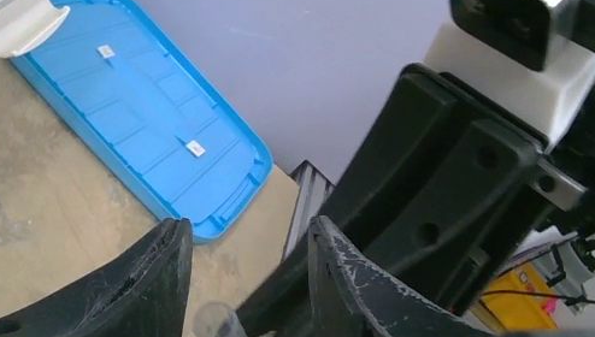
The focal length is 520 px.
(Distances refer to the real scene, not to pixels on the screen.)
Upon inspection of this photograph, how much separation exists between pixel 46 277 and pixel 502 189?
35.5 centimetres

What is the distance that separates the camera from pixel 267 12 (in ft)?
2.226

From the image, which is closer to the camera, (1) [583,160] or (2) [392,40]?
(1) [583,160]

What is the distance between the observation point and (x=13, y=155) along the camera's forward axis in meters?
0.438

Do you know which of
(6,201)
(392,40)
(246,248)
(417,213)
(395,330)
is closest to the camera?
(395,330)

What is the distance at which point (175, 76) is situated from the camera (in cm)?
66.9

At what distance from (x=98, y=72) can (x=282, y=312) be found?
0.465m

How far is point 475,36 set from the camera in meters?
0.191

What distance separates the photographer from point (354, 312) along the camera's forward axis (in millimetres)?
83

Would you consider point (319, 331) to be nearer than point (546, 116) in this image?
Yes

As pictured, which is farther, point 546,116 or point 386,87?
point 386,87

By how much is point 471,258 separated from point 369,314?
133 mm

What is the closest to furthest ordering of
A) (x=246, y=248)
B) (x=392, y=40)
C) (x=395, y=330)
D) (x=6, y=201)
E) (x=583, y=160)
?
(x=395, y=330) < (x=583, y=160) < (x=6, y=201) < (x=246, y=248) < (x=392, y=40)

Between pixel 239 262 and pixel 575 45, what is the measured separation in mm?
449

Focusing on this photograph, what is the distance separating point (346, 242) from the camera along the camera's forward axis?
0.397 ft

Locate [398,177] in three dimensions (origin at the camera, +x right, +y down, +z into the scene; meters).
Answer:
(0.036, 0.003, 0.190)

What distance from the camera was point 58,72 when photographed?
0.521 metres

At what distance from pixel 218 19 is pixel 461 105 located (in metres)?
0.564

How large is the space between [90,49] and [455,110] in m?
0.502

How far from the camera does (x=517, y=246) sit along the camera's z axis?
20.1 cm

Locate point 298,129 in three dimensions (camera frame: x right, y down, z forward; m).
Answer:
(0.000, -0.058, 0.767)

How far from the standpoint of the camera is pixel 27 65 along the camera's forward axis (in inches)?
19.21

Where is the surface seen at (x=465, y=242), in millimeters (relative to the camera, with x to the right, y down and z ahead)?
(60, 26, 191)
